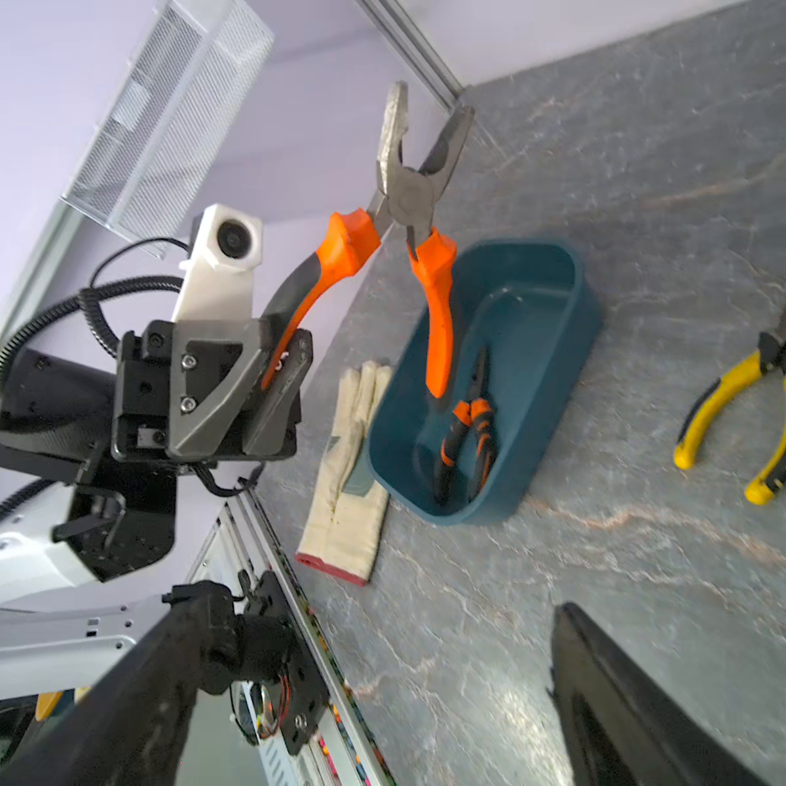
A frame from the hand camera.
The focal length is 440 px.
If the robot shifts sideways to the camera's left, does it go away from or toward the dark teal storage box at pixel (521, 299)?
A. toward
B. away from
B
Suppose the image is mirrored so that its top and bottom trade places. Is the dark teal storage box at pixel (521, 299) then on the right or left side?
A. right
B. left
A
